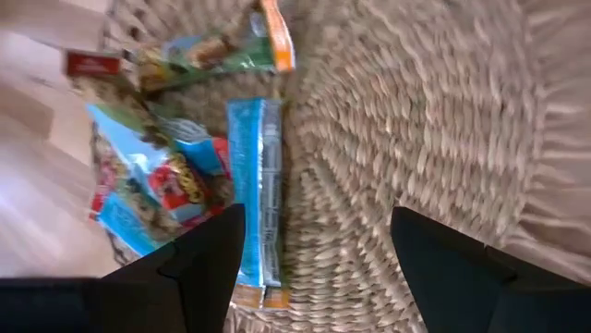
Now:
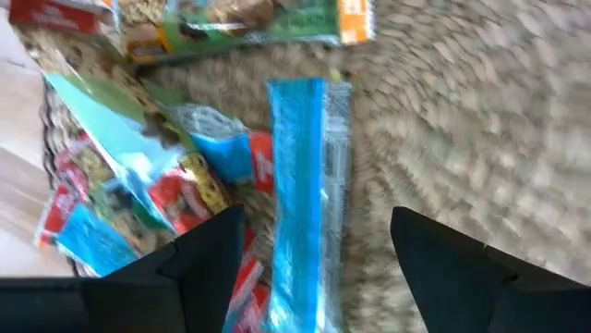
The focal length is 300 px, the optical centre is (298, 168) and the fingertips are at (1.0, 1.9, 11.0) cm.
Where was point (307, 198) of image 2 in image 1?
[250, 183]
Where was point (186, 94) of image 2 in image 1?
[182, 110]
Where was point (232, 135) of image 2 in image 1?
[201, 140]
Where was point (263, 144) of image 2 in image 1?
[222, 146]
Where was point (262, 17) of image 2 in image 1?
[219, 56]
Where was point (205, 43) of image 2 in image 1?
[187, 75]
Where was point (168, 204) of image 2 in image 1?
[158, 187]
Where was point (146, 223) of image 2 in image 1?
[148, 201]
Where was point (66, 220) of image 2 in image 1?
[104, 203]
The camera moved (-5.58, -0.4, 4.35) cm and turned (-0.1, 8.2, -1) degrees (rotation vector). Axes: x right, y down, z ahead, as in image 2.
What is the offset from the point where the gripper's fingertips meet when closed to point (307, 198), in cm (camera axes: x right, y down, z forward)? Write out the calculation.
In image 1: (250, 183)
Lens distortion: small
With the camera's turn undone = (250, 183) rotated by (0.1, -8.2, 1) degrees = (204, 182)
Shift in x = 204 - 307 = -103 px
Pixels from centre = 204 - 298 = -94 px
Depth = (focal length * move right - pixels from centre * move ahead) / shift = (300 * (-5.58) - (-94) * 4.35) / (-103) = (-1674 - (-408.9)) / (-103) = -1265.1 / (-103) = 12.3 cm
Right of the camera = (x - centre x) * depth / focal length = (307 - 298) * 12.3 / 300 = 0.4 cm
Down from the camera = (y - centre y) * depth / focal length = (198 - 168) * 12.3 / 300 = 1.2 cm
Offset = (right, down, depth) - fingertips = (0.4, 1.2, 12.3) - (1.0, 1.9, 11.0) = (-0.6, -0.7, 1.3) cm
If I closed now, would that point be between the fingertips? maybe
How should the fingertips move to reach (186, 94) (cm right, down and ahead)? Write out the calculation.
In image 1: (182, 110)
Lens distortion: small
With the camera's turn undone = (182, 110) rotated by (0.1, -8.2, 1) degrees = (130, 103)
Shift in x = 130 - 186 = -56 px
Pixels from centre = 130 - 298 = -168 px
Depth = (focal length * move right - pixels from centre * move ahead) / shift = (300 * (-5.58) - (-168) * 4.35) / (-56) = (-1674 - (-730.8)) / (-56) = -943.2 / (-56) = 16.8 cm
Right of the camera = (x - centre x) * depth / focal length = (186 - 298) * 16.8 / 300 = -6.3 cm
Down from the camera = (y - centre y) * depth / focal length = (94 - 168) * 16.8 / 300 = -4.1 cm
Offset = (right, down, depth) - fingertips = (-6.3, -4.1, 16.8) - (1.0, 1.9, 11.0) = (-7.3, -6.0, 5.8) cm
If I closed now, would that point be between the fingertips? no
